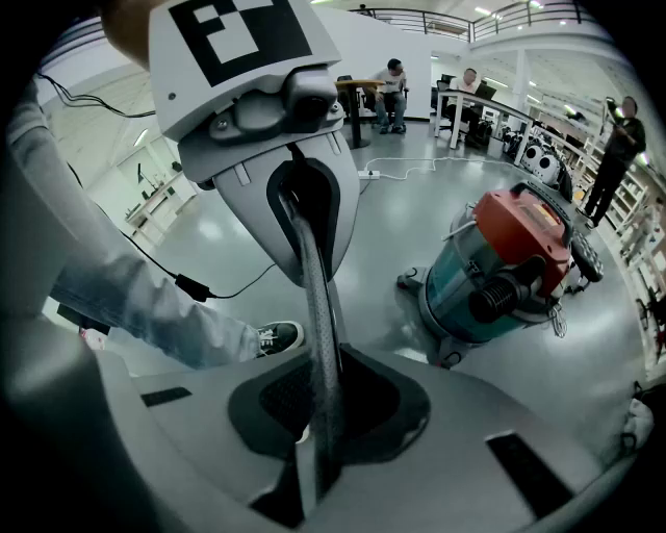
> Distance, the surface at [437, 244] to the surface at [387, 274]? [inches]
Around 11.2 in
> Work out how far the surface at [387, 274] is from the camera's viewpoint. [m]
Around 0.570 m
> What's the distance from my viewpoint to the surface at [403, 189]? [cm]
Around 87.3 cm
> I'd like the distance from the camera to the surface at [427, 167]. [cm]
Around 104.7 cm
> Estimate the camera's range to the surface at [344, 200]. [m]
Around 0.115 m
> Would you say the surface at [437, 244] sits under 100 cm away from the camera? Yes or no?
Yes
